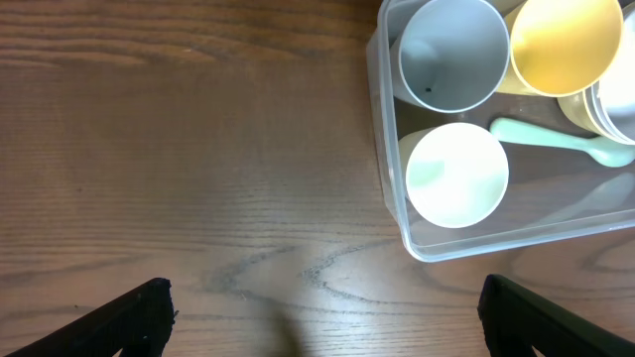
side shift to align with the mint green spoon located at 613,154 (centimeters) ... 28.7 to the right
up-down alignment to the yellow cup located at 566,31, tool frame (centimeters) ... 6.7 up
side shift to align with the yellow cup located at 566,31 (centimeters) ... 18.1 to the right
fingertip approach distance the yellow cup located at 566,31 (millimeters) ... 188
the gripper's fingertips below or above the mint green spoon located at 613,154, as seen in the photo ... below
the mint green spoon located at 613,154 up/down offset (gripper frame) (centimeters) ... 4.3 down
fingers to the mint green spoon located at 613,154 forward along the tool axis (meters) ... 0.220
